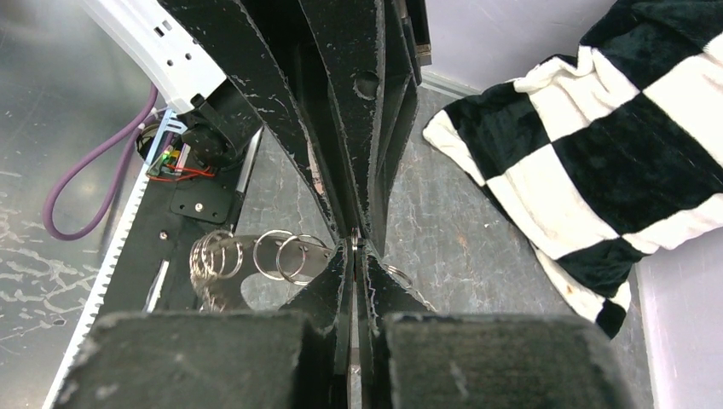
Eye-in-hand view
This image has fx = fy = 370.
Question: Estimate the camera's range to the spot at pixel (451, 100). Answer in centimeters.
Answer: It's 66.1 cm away.

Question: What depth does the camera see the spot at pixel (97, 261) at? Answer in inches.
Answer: Somewhere near 16.5 in.

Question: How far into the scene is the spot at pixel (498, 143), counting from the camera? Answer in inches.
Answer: About 23.0 in from the camera.

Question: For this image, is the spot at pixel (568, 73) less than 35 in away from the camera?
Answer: yes

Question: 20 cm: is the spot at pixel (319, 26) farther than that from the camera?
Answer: no

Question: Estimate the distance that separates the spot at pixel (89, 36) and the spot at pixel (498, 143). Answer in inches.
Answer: Just about 23.9 in.

